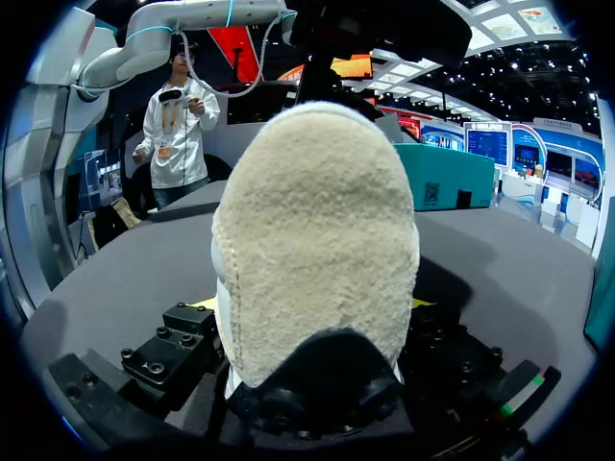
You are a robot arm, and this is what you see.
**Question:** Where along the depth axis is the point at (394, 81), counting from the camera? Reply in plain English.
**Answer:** The distance between the lens and the point at (394, 81) is 515.4 cm.

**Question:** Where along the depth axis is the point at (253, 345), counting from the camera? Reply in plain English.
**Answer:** The distance between the lens and the point at (253, 345) is 5.0 cm.

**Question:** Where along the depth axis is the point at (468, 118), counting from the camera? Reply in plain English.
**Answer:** The distance between the lens and the point at (468, 118) is 531.9 cm.

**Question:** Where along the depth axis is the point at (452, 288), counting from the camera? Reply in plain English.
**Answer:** The distance between the lens and the point at (452, 288) is 15.3 cm.

